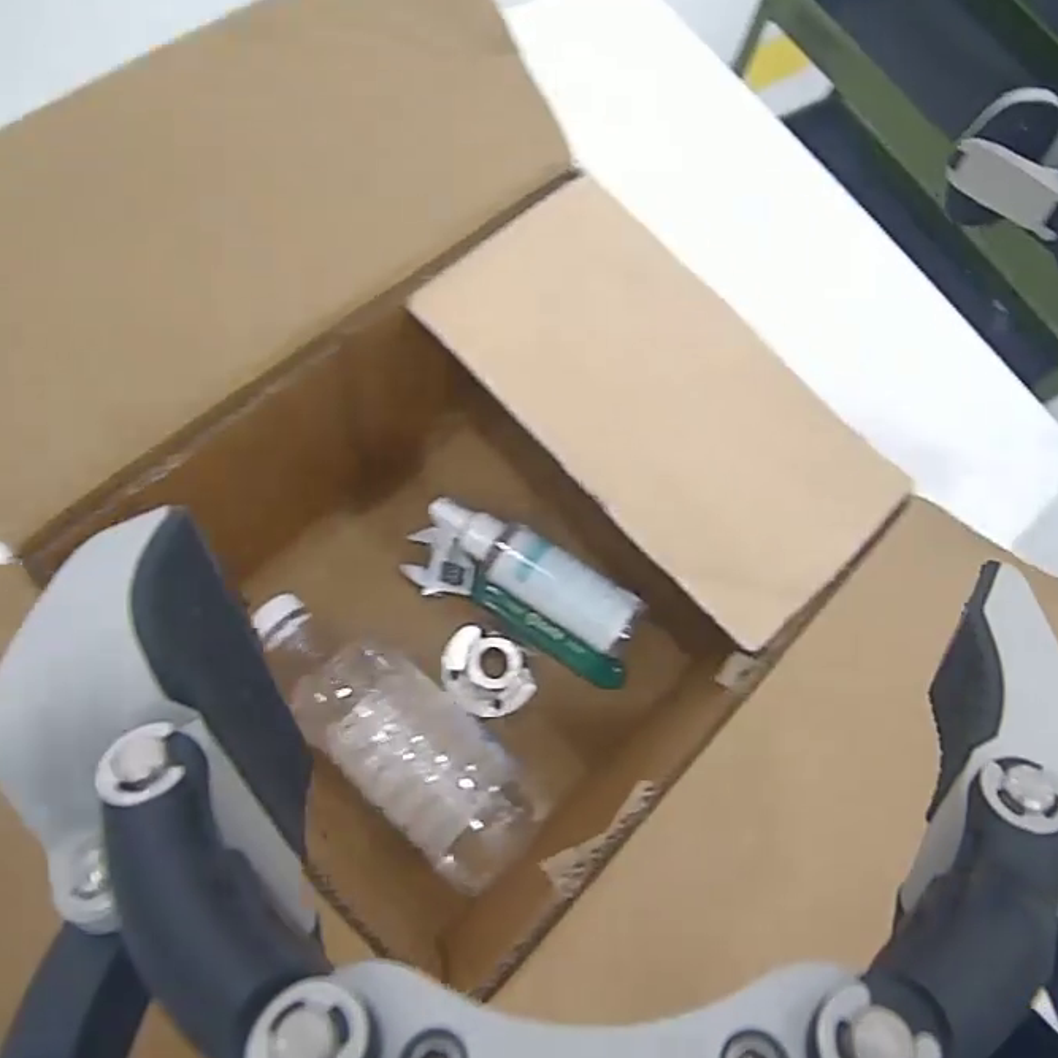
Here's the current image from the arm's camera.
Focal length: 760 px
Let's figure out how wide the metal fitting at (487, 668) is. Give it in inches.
About 2.3 inches

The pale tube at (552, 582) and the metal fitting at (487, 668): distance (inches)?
About 2.5 inches

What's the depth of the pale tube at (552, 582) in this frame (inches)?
About 17.4 inches

